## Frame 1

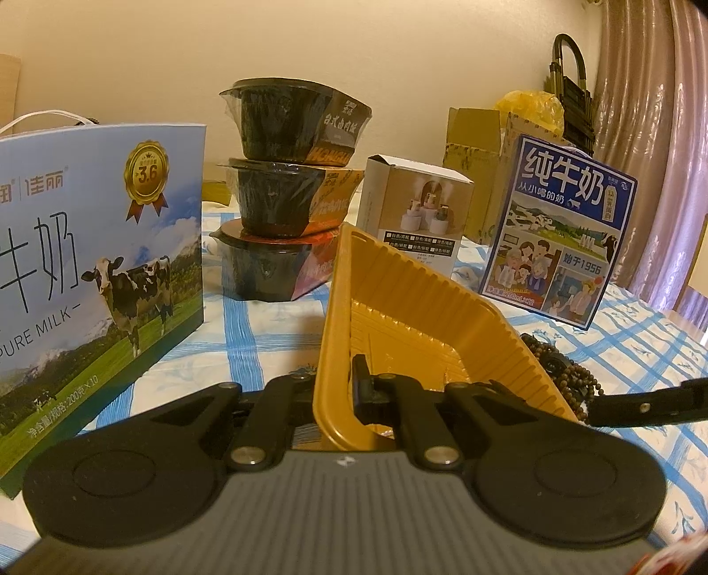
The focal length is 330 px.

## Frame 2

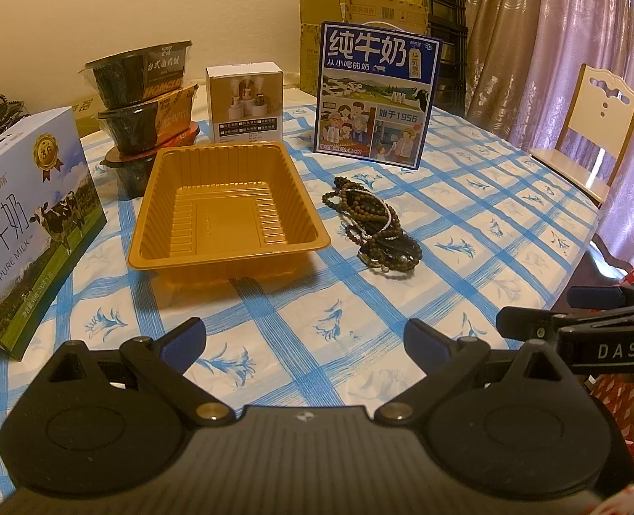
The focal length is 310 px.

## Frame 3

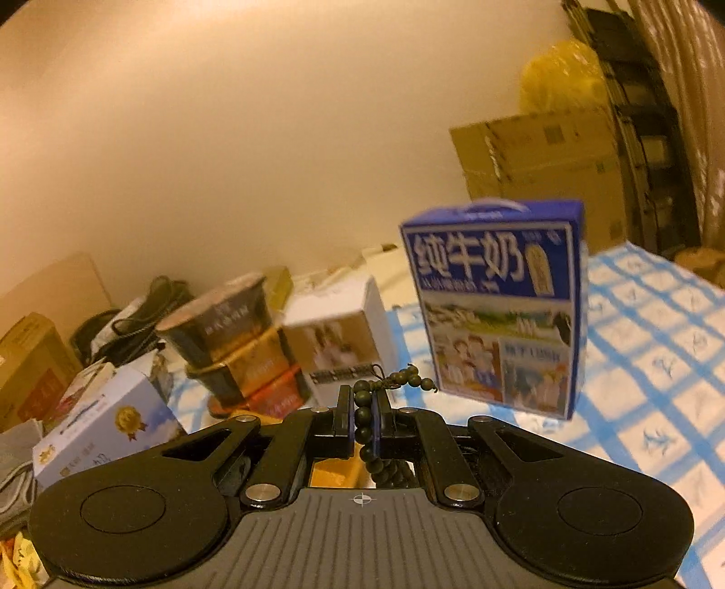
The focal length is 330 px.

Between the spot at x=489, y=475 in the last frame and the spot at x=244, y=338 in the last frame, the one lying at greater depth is the spot at x=244, y=338 in the last frame.
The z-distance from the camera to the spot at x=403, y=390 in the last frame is 569 millimetres.
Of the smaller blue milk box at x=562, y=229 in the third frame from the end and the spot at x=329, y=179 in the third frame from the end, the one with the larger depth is the smaller blue milk box at x=562, y=229 in the third frame from the end.
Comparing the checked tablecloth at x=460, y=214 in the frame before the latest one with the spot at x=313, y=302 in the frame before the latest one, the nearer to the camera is the spot at x=313, y=302 in the frame before the latest one.
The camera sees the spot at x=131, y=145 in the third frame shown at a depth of 1043 millimetres.
